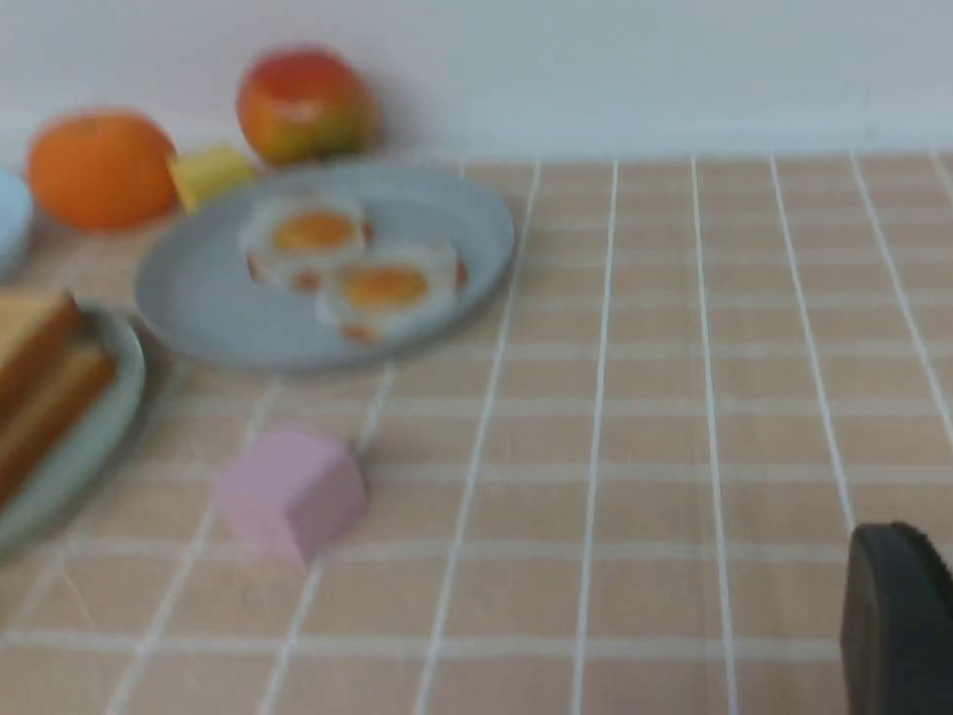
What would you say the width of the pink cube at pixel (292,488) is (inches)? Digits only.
1.9
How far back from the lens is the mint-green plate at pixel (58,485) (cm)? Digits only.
35.7
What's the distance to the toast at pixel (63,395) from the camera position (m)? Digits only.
0.376
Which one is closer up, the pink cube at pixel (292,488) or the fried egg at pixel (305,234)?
pink cube
